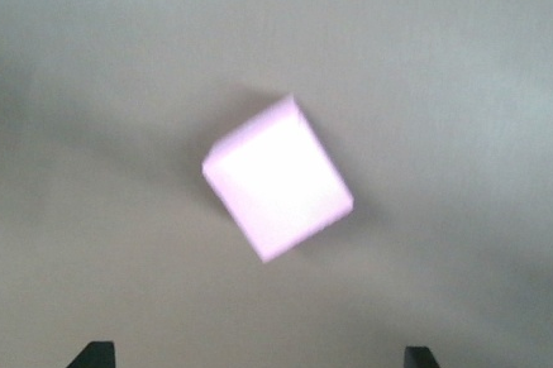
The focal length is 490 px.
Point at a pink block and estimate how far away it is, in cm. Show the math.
Pixel: (271, 173)
Edges: (229, 210), (324, 150)
Span in the image = √((324 - 229)² + (210 - 150)²) = 112 px
True span ≈ 6.1 cm
Depth = focal length × true span / span in the image = 490 × 6.1 / 112 = 26.7 cm
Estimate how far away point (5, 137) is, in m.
0.31
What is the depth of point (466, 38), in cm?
30.2
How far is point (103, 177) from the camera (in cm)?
32.0
